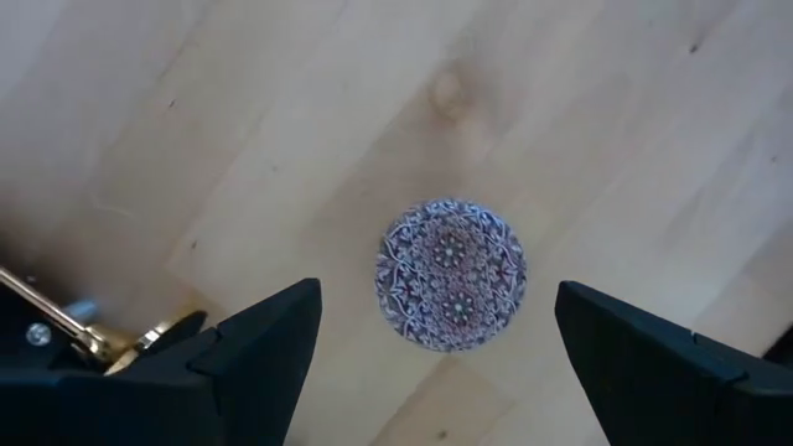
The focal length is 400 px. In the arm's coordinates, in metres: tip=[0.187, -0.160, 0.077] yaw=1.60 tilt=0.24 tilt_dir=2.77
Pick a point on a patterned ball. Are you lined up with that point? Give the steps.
Patterned ball: pixel (451, 273)
Going straight down, the gripper lands at: (413, 259)
Error right in the image ≈ 0.016 m
Error up in the image ≈ -0.005 m
Image right, in the arm's axes = (cos(yaw), sin(yaw)) = (cos(1.60), sin(1.60)) = (-0.029, 1.000)
Image up, in the arm's axes = (-sin(yaw), cos(yaw)) = (-1.000, -0.029)
Move = error right × image right + error up × image up = 0.016 × (-0.029, 1.000) + (-0.005) × (-1.000, -0.029) = (0.005, 0.016) m
Goal = tip + move = (0.187, -0.160) + (0.005, 0.016) = (0.192, -0.144) m
Distance to move = √(0.005² + 0.016²) = 0.017 m
Lined up (within 0.02 m)? 0.017 < 0.02, so yes
